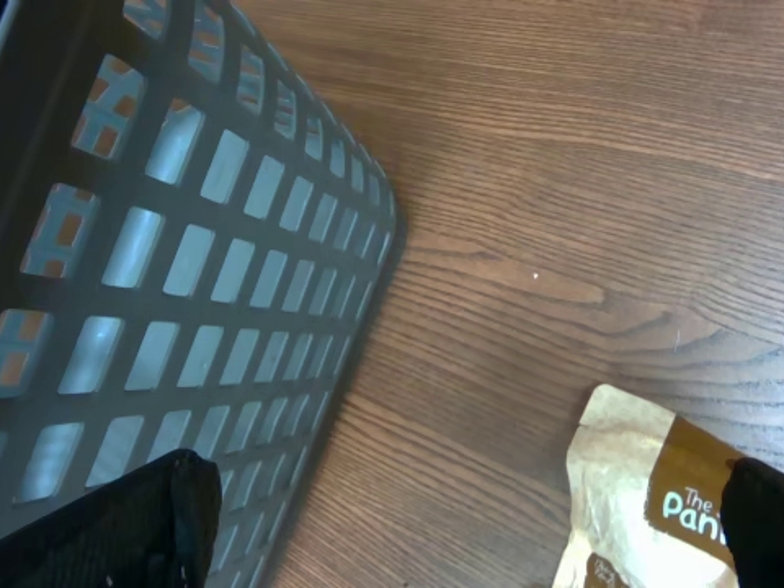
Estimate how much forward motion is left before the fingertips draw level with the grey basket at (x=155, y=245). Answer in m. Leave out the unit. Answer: 0.092
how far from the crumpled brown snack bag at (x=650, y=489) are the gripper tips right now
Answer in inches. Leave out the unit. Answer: 7.6
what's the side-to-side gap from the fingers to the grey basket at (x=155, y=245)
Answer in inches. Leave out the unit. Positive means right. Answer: -4.0
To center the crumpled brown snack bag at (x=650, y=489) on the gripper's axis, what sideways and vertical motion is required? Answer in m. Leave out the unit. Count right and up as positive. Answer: [0.090, -0.125]
